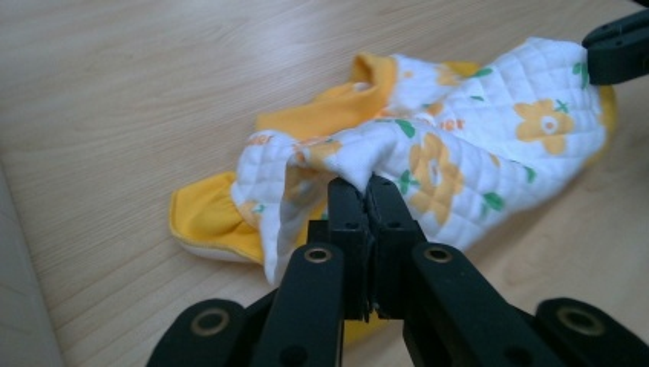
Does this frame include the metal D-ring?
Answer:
no
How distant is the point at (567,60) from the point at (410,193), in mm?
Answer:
127
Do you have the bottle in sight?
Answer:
no
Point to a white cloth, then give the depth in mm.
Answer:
(360,164), 108 mm
